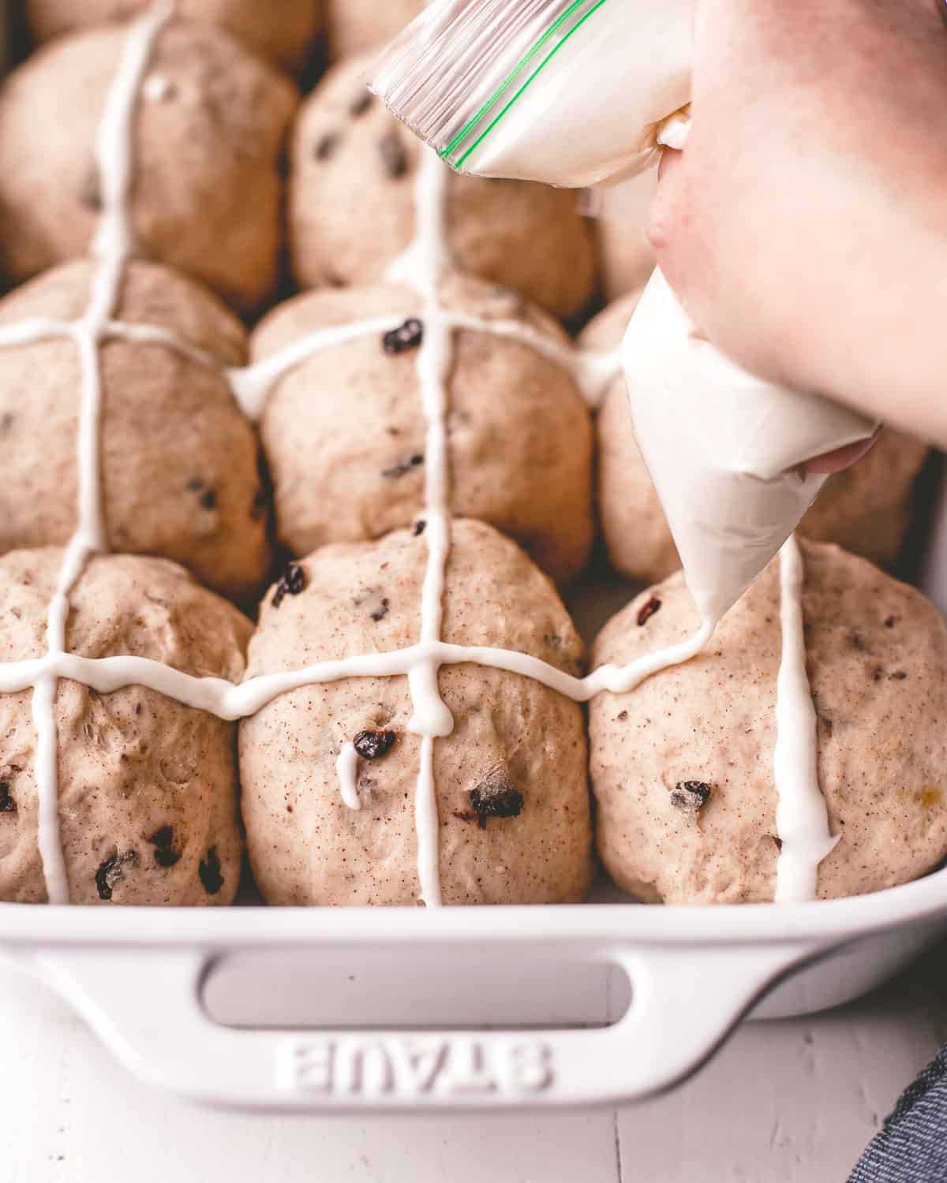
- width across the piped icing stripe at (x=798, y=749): 0.009m
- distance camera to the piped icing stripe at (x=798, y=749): 0.356m
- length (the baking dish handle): 0.131m
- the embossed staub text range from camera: 0.312m
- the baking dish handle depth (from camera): 0.313m
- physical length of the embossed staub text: 0.051m
